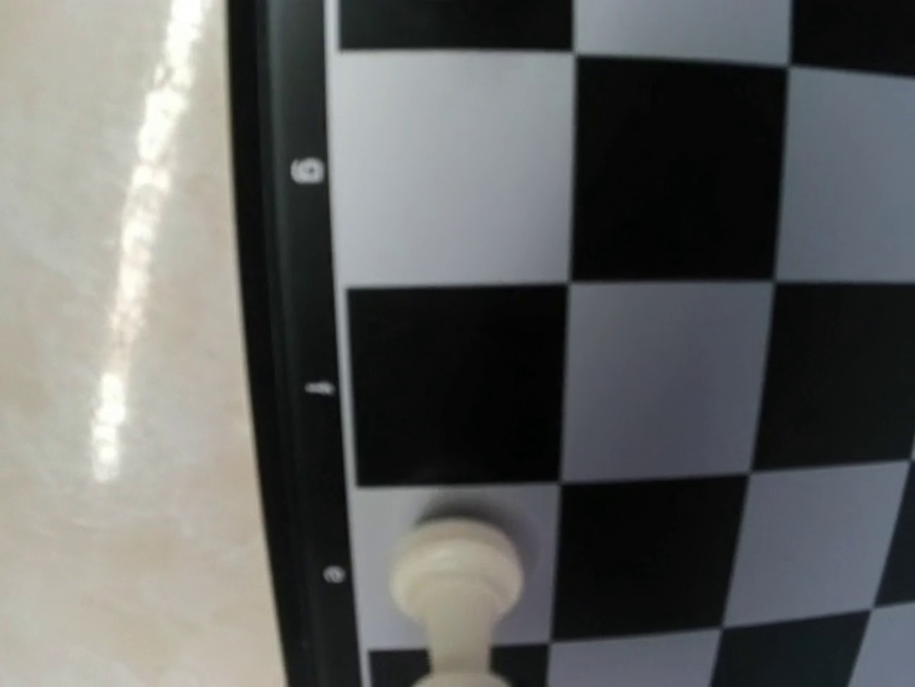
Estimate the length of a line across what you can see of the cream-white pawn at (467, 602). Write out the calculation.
Actual span ~ 1.8 cm
Edges: (396, 602), (516, 602)
Apparent span = 516 - 396 = 120 px
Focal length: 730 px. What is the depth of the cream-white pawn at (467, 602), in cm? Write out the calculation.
Depth = focal length * actual span / apparent span = 730 * 1.8 / 120 = 10.9 cm
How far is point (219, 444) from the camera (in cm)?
12.4
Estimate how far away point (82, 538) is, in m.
0.129
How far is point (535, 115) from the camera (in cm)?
9.5
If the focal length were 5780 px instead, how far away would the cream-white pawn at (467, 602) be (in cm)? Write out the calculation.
Depth = focal length * actual span / apparent span = 5780 * 1.8 / 120 = 86.7 cm
